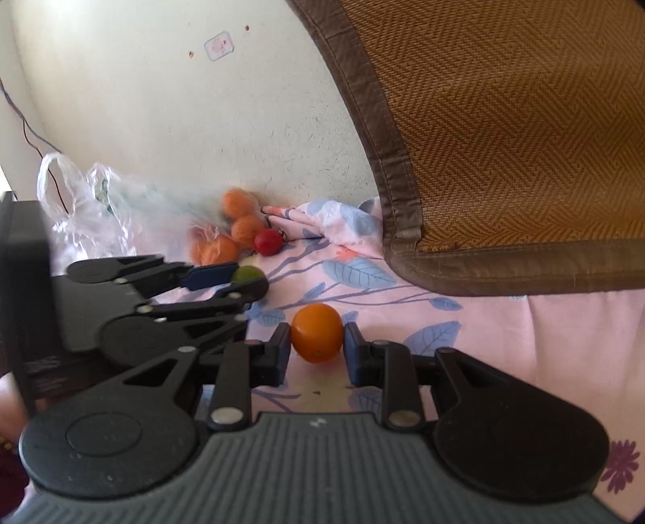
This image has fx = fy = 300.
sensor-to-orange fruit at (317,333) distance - 13.2 centimetres.
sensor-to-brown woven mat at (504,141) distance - 17.7 centimetres.
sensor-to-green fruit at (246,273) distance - 22.9 centimetres.
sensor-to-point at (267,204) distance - 33.9 centimetres.
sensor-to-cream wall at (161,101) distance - 29.2 centimetres.
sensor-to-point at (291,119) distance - 25.8 centimetres.
